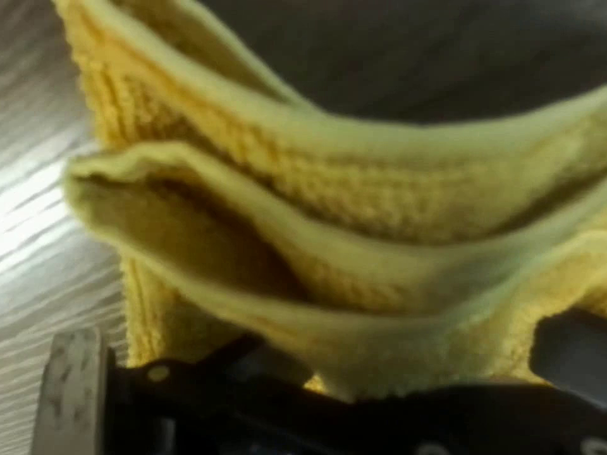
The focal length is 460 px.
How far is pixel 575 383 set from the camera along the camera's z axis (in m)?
0.117

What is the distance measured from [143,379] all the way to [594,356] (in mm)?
106

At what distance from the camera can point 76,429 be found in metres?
0.081

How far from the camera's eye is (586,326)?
0.376 ft

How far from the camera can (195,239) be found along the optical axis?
11.5 centimetres

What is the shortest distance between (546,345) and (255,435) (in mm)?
87

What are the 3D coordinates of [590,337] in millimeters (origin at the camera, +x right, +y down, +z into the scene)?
(72, 28, 113)

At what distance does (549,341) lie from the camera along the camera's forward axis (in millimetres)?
123

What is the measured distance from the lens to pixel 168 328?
126 millimetres

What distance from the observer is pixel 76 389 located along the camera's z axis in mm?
88

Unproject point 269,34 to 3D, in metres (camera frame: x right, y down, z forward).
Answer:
(-0.007, -0.041, 0.099)

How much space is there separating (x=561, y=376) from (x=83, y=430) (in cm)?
11.4

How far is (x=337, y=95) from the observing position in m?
0.107

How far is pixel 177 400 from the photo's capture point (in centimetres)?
8.7

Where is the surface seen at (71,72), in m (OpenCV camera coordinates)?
(-0.050, -0.034, 0.104)
